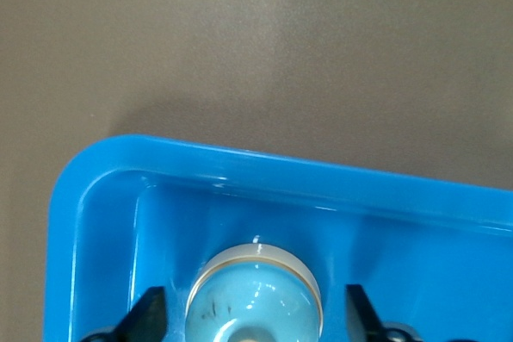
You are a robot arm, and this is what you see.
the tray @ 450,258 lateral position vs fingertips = right 9 centimeters
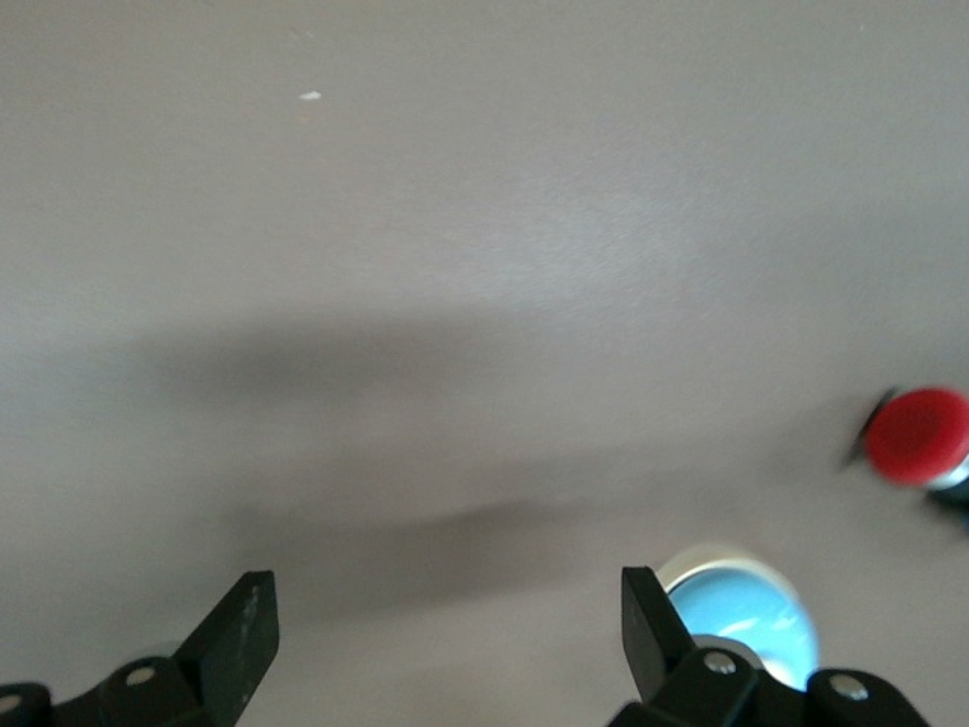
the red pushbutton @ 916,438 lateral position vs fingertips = right 16 centimeters
